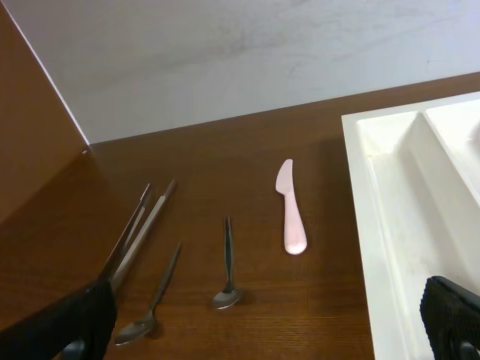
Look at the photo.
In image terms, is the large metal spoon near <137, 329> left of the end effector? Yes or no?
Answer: Yes.
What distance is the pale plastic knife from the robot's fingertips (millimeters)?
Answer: 224 mm.
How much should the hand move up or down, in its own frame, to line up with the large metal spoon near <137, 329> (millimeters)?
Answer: Down by 168 mm.
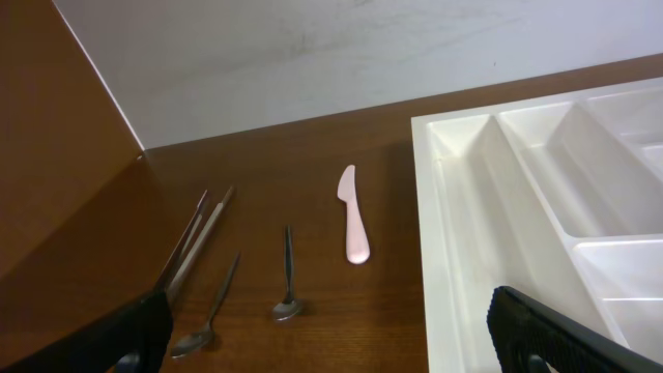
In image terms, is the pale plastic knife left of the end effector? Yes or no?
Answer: No.
